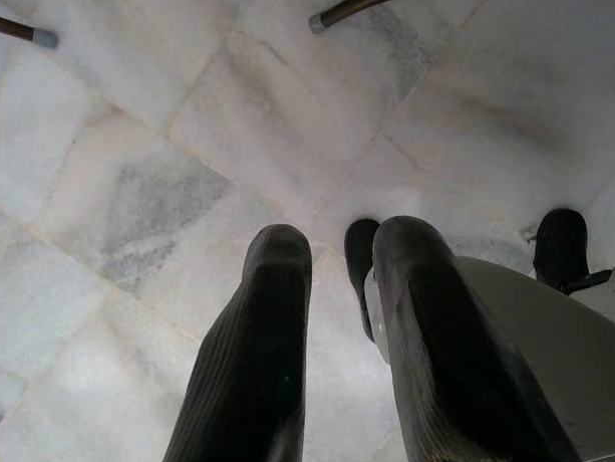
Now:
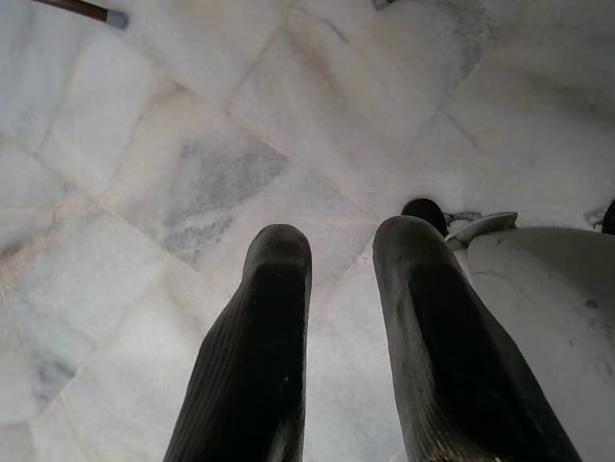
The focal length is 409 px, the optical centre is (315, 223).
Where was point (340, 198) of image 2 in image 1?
[284, 220]
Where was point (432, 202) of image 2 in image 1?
[376, 222]
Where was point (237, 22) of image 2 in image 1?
[174, 44]
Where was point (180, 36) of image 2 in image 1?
[114, 57]
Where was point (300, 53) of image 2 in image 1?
[240, 75]
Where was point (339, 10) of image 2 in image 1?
[278, 33]
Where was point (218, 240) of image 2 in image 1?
[159, 266]
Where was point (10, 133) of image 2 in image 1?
out of view
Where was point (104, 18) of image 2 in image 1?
[31, 37]
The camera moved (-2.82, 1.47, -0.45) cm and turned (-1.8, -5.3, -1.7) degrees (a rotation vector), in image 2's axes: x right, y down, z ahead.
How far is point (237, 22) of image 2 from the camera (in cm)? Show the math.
Same point in image 1: (174, 44)
Lens distortion: small
Corrected for the turn = (174, 44) rotated by (1.8, 5.3, 1.7) degrees = (219, 30)
Parallax in x = 219 - 237 = -18 px
Pixels from centre = 219 - 315 = -96 px
Depth = (focal length * move right - pixels from centre * move ahead) / parallax = (409 * (-2.82) - (-96) * (-0.45)) / (-18) = (-1153.38 - 43.2) / (-18) = -1196.58 / (-18) = 66.5 cm
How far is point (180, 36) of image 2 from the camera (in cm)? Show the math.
Same point in image 1: (114, 57)
Lens distortion: small
Corrected for the turn = (114, 57) rotated by (1.8, 5.3, 1.7) degrees = (162, 44)
Parallax in x = 162 - 180 = -18 px
Pixels from centre = 162 - 315 = -153 px
Depth = (focal length * move right - pixels from centre * move ahead) / parallax = (409 * (-2.82) - (-153) * (-0.45)) / (-18) = (-1153.38 - 68.85) / (-18) = -1222.23 / (-18) = 67.9 cm
